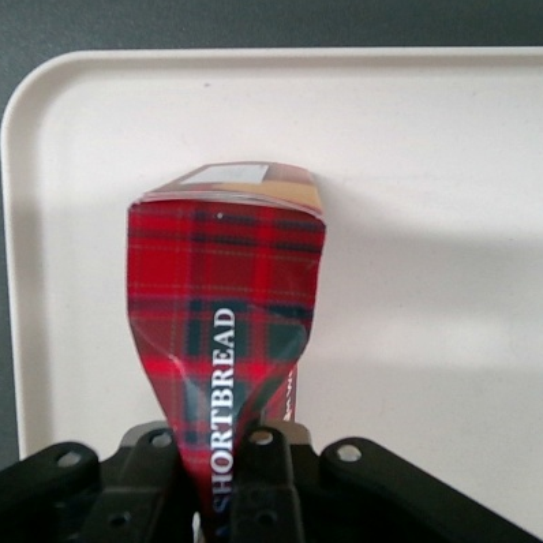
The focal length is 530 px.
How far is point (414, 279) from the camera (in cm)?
21.4
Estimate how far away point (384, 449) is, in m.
0.11
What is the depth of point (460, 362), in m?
0.22
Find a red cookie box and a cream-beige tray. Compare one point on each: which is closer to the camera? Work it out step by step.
Red cookie box: at (225, 298), depth ≈ 10.8 cm
Cream-beige tray: at (474, 161), depth ≈ 21.0 cm
Depths: 10.8 < 21.0
Answer: red cookie box
